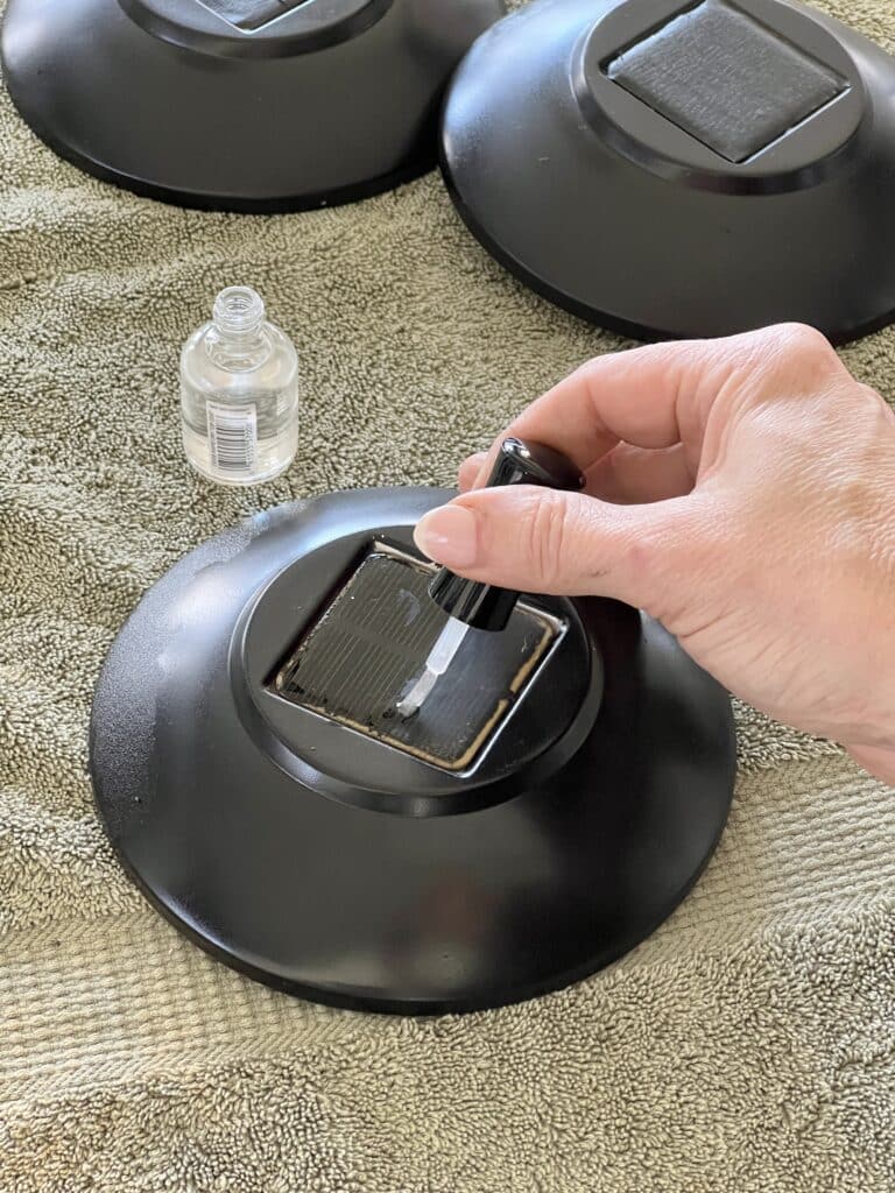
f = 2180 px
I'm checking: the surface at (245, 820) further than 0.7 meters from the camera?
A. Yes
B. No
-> B
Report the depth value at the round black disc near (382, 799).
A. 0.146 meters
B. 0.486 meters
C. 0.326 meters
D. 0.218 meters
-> B
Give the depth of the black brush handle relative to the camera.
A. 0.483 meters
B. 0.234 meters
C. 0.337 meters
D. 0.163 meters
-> A
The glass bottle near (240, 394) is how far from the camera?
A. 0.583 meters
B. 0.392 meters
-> A
